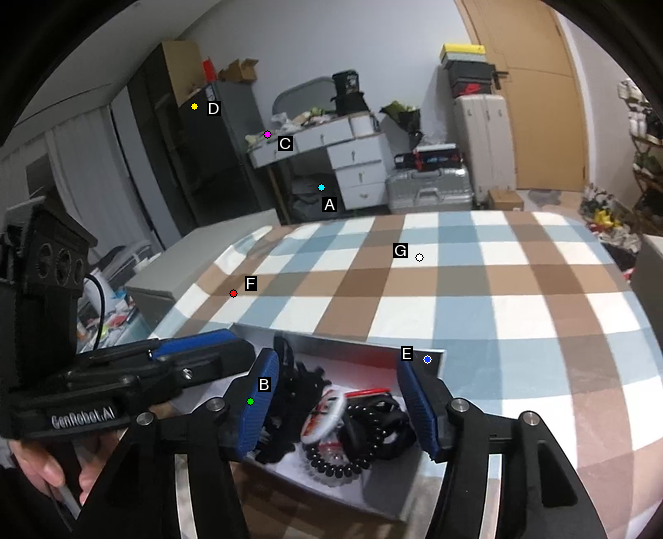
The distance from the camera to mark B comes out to 3.1 inches.
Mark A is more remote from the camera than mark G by 59.8 inches.
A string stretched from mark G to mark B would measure 12.3 inches.
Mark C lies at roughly 65.8 inches from the camera.
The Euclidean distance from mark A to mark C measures 24.2 inches.
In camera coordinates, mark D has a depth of 56.4 inches.
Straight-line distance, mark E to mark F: 14.0 inches.
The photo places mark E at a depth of 5.6 inches.
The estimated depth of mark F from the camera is 16.1 inches.
